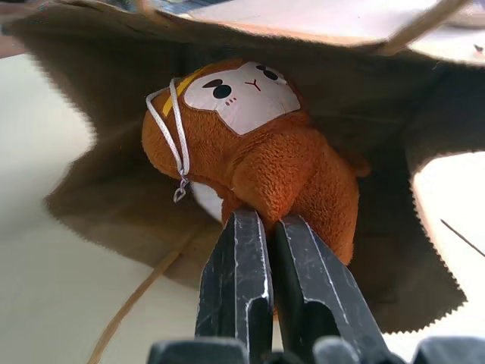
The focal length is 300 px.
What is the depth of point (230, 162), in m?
0.108
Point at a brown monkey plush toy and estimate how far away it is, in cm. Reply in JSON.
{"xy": [246, 142], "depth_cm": 10.6}
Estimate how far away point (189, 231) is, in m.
0.183
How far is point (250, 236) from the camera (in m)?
0.073
